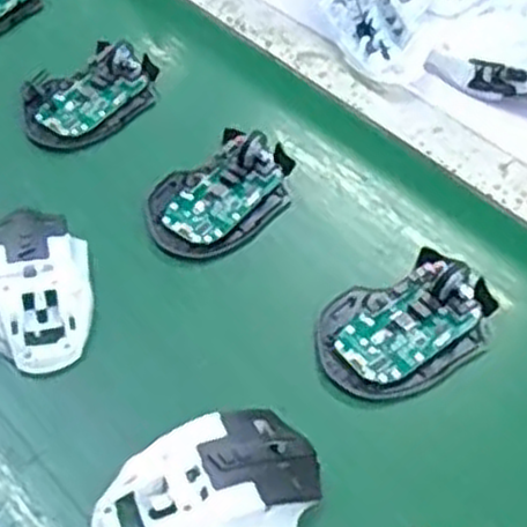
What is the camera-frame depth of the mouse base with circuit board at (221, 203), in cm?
58.4
